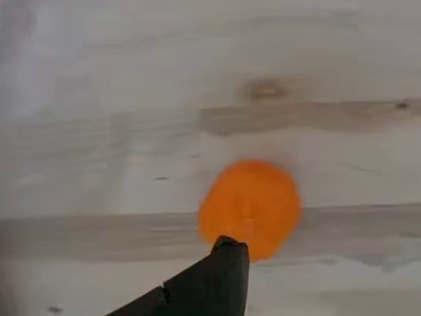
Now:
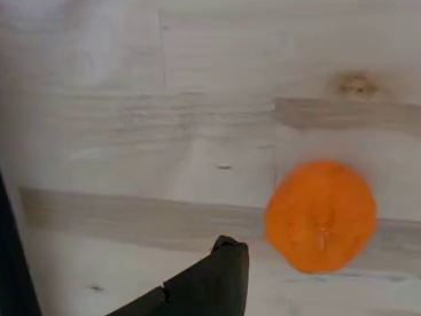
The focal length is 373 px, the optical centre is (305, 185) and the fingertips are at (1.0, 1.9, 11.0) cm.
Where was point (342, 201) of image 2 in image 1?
[267, 196]
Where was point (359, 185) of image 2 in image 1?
[282, 180]
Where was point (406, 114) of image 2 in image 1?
[315, 112]
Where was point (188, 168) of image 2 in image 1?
[127, 183]
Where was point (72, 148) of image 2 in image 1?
[16, 177]
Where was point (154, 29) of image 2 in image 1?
[77, 59]
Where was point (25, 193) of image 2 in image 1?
out of view
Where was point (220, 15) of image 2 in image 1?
[136, 41]
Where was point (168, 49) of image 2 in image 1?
[93, 77]
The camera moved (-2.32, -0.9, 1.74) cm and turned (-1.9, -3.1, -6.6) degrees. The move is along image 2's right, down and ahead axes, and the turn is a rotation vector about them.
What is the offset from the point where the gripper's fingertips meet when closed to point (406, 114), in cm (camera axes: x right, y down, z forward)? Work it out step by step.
Match in image 1: (315, 112)
Lens distortion: small
Without the rotation = (315, 112) rotated by (1.9, 3.1, 6.6) degrees = (344, 102)
Parallax in x = 344 - 406 = -62 px
Pixels from centre = 344 - 305 = 39 px
Depth = (focal length * move right - pixels from centre * move ahead) / parallax = (373 * (-2.32) - 39 * 1.74) / (-62) = (-865.36 - 67.86) / (-62) = -933.22 / (-62) = 15.1 cm
Right of the camera = (x - centre x) * depth / focal length = (406 - 305) * 15.1 / 373 = 4.1 cm
Down from the camera = (y - centre y) * depth / focal length = (114 - 185) * 15.1 / 373 = -2.9 cm
From the fingertips = (right, down, depth) - fingertips = (4.1, -2.9, 15.1) - (1.0, 1.9, 11.0) = (3.1, -4.8, 4.1) cm
Between the fingers? no
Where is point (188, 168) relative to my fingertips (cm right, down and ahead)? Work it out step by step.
Match in image 1: (127, 183)
Lens distortion: small
Without the rotation = (127, 183) rotated by (1.9, 3.1, 6.6) degrees = (153, 152)
Parallax in x = 153 - 188 = -35 px
Pixels from centre = 153 - 305 = -152 px
Depth = (focal length * move right - pixels from centre * move ahead) / parallax = (373 * (-2.32) - (-152) * 1.74) / (-35) = (-865.36 - (-264.48)) / (-35) = -600.88 / (-35) = 17.2 cm
Right of the camera = (x - centre x) * depth / focal length = (188 - 305) * 17.2 / 373 = -5.4 cm
Down from the camera = (y - centre y) * depth / focal length = (168 - 185) * 17.2 / 373 = -0.8 cm
From the fingertips = (right, down, depth) - fingertips = (-5.4, -0.8, 17.2) - (1.0, 1.9, 11.0) = (-6.4, -2.7, 6.2) cm
Between the fingers? no
